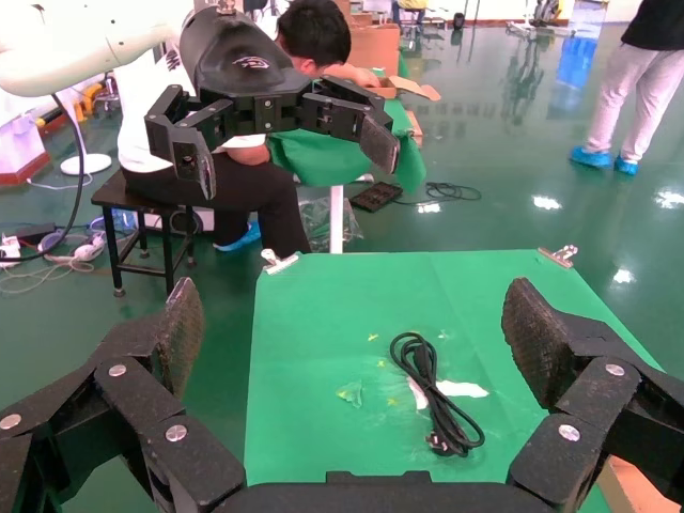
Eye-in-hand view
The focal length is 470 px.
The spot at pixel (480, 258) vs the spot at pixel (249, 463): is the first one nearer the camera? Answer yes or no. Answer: no
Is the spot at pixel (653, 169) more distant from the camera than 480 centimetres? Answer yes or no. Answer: no
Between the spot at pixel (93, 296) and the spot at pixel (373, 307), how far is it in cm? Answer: 163.6
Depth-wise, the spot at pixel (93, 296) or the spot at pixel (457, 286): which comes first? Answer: spot at pixel (457, 286)
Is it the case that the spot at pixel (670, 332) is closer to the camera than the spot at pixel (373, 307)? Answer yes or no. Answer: no
